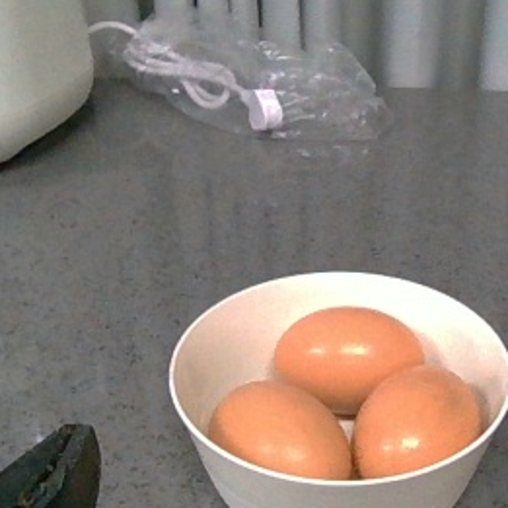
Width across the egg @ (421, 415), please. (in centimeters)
4.6
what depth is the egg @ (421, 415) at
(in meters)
0.253
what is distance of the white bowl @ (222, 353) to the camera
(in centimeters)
29.5
